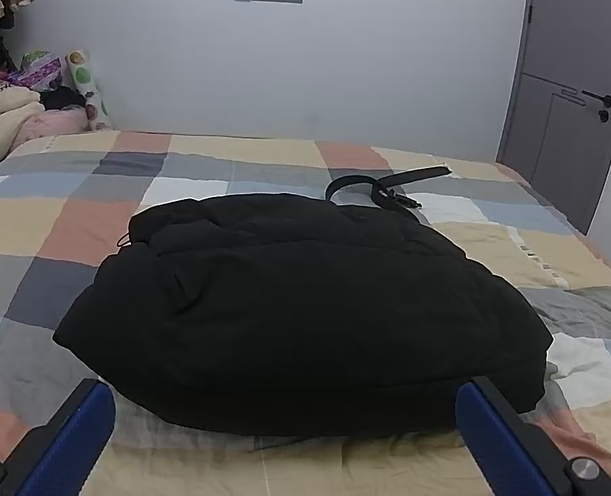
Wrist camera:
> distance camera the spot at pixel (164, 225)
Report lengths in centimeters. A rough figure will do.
Depth: 53 cm.
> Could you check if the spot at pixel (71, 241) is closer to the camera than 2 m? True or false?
true
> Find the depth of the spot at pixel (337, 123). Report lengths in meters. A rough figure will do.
It's roughly 2.12 m from the lens.
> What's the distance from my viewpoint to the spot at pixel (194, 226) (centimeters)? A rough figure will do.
The depth is 49 cm.
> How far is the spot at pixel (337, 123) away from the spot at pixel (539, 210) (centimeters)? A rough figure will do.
Somewhere around 133 cm.
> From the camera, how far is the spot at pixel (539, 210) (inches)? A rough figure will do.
40 in or so.
